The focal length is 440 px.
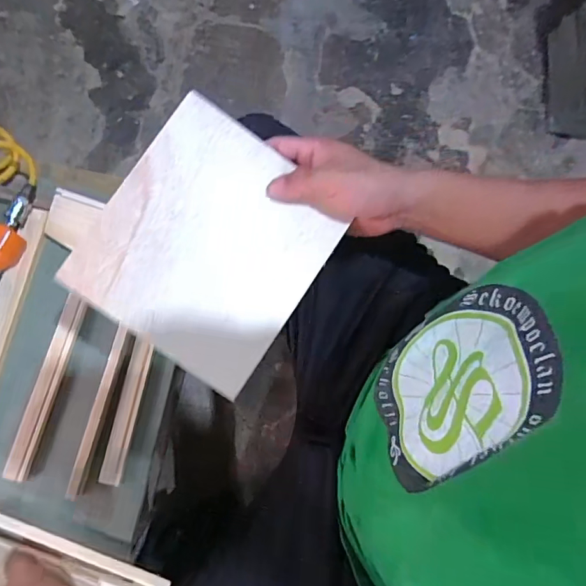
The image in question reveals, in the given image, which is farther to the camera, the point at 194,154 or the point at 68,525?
the point at 68,525

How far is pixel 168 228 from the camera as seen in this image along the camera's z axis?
0.38 meters

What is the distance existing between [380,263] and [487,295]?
0.630 feet

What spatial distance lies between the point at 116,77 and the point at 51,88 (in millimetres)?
182

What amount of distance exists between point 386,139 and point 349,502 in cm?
99.7

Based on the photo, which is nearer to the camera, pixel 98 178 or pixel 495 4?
pixel 98 178

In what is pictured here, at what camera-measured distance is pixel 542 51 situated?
51.74 inches

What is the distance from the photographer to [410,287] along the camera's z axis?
1.728ft

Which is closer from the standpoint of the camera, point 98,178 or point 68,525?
point 68,525

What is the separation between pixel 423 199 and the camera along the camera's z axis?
1.338 feet

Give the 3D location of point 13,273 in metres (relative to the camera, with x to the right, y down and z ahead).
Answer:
(-0.360, -0.025, 0.509)

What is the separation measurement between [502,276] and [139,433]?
40.9 cm

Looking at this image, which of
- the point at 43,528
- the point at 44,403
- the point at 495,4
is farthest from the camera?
the point at 495,4

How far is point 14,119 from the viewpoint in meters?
1.11

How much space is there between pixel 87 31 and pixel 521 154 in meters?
1.22

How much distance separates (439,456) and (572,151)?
1.20m

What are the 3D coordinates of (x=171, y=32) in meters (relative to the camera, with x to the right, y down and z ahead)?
(-0.347, -0.721, 1.198)

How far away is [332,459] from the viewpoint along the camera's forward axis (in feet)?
1.69

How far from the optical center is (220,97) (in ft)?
3.75

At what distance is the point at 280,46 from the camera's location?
1.24 meters

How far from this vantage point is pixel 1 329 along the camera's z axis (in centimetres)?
49.5

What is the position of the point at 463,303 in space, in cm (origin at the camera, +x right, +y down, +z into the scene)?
(11.9, 0.8, 34.5)

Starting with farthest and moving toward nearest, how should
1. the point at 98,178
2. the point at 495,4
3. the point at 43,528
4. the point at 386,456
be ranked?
the point at 495,4 → the point at 98,178 → the point at 43,528 → the point at 386,456
